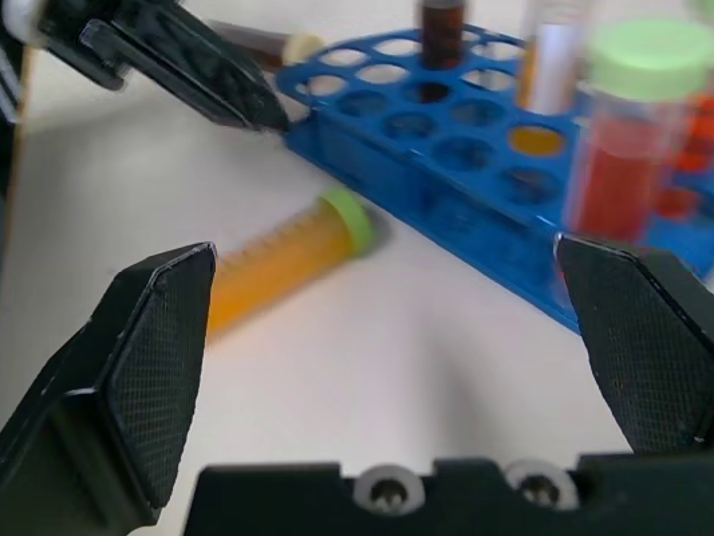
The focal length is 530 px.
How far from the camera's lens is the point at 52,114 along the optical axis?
38.7 centimetres

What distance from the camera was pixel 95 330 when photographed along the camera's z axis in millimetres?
68

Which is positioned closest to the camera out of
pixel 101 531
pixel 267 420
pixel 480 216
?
pixel 101 531

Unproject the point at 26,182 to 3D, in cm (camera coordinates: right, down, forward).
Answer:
(-20.7, -5.3, 32.4)

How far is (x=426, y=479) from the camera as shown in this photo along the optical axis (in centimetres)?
5.4

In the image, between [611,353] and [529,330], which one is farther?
[529,330]

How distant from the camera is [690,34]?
6.55 inches

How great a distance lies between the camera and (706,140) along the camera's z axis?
0.754 feet

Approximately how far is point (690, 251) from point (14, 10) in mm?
303

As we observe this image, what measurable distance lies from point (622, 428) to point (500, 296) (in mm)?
164

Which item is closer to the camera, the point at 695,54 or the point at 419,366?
the point at 695,54

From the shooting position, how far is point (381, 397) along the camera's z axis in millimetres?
213

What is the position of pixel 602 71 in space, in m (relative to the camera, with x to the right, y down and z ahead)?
(0.078, -0.062, 0.167)

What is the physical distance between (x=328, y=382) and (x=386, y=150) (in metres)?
0.12

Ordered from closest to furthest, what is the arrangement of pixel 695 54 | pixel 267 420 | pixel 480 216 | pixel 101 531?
pixel 101 531
pixel 695 54
pixel 267 420
pixel 480 216

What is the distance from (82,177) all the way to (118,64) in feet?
0.33

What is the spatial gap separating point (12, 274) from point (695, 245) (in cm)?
32.1

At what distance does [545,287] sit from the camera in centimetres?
23.6

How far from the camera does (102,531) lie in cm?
6.7

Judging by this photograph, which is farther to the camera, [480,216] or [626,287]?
[480,216]

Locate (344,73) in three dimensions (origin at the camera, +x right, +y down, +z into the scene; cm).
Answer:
(-0.7, -11.4, 30.6)

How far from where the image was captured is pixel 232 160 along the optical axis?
1.077ft

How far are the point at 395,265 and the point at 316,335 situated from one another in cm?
5.4
